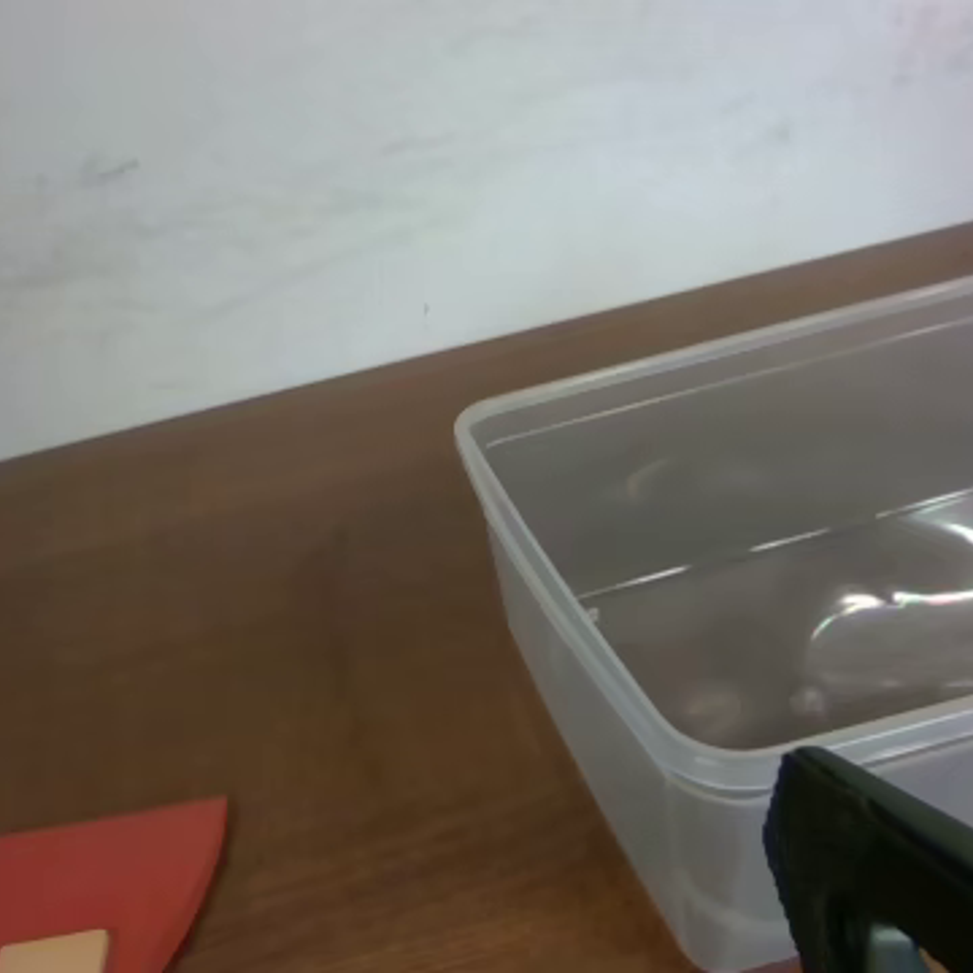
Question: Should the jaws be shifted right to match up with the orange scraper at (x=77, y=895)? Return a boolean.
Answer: false

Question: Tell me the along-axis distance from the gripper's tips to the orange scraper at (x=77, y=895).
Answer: 12.6 cm

